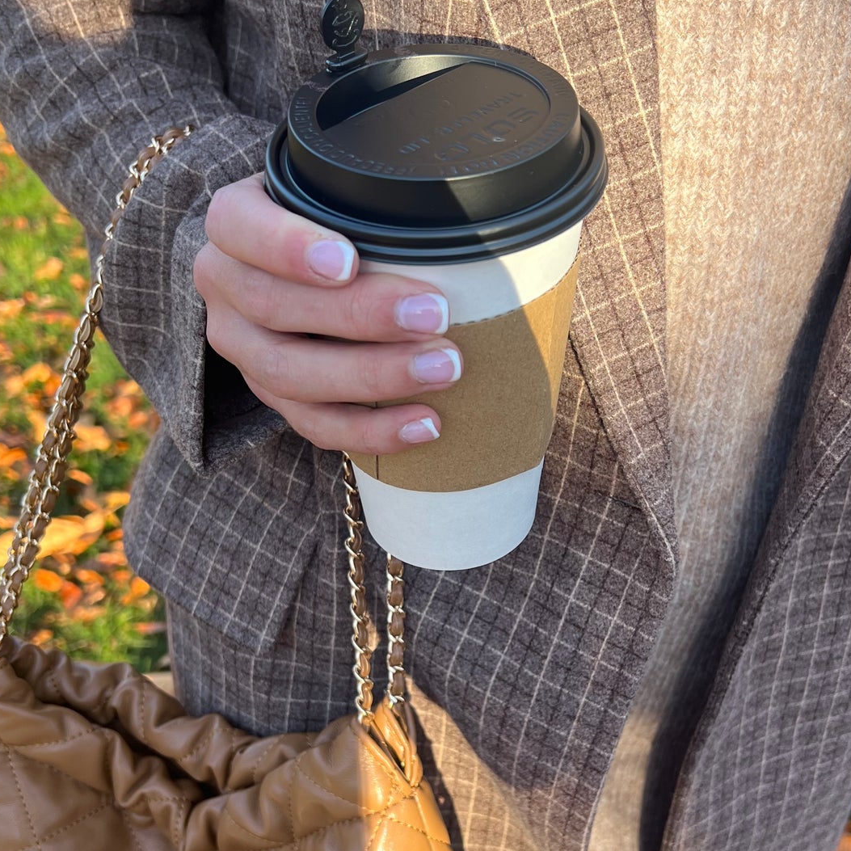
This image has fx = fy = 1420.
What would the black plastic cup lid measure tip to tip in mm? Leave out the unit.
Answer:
88
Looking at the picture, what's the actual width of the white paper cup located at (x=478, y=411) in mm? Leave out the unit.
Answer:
73
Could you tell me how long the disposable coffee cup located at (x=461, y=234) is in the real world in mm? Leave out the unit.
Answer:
141
